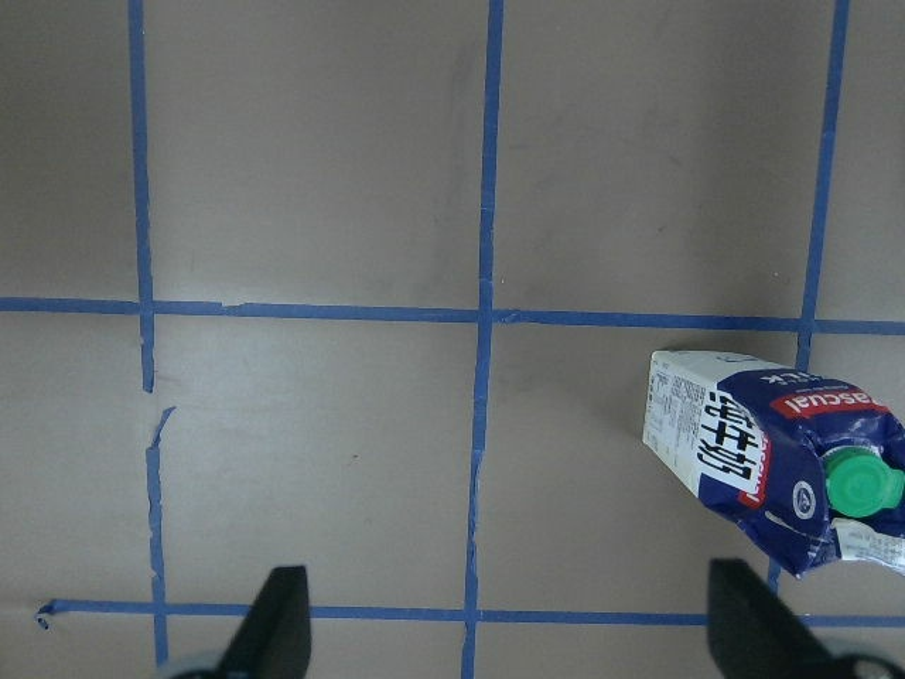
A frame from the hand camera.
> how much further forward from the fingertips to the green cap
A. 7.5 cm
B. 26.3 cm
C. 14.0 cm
C.
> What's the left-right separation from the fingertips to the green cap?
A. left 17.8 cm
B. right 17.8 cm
B.
